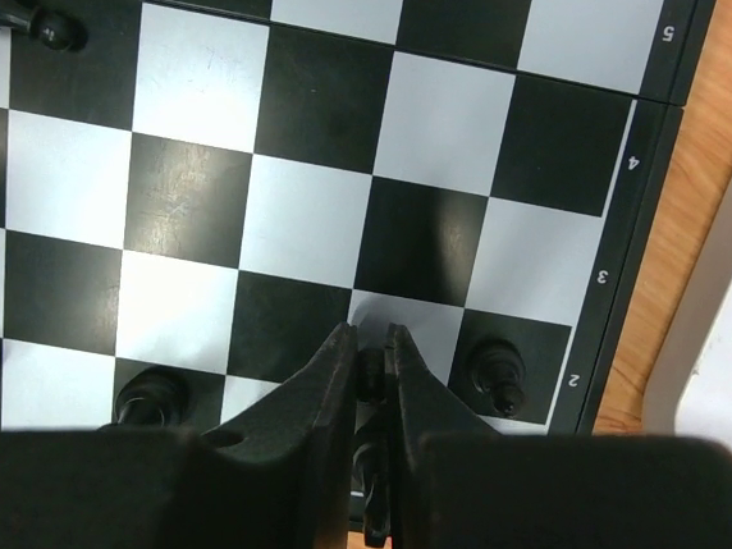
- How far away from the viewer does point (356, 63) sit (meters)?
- 0.139 meters
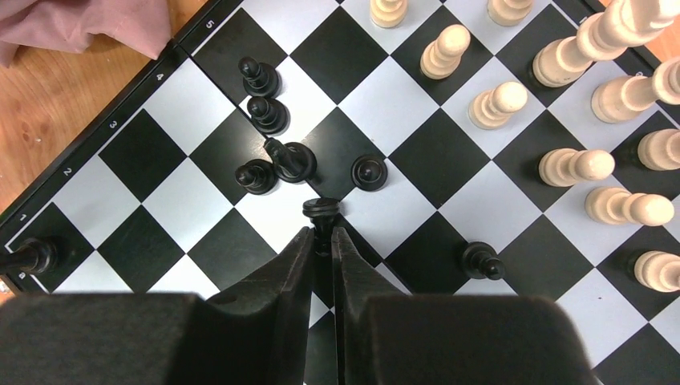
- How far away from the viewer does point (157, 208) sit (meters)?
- 0.159 meters
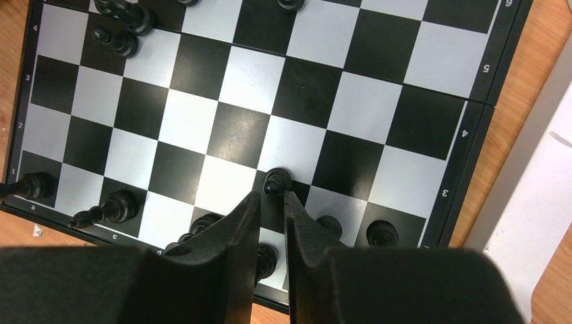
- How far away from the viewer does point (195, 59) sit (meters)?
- 0.166 meters
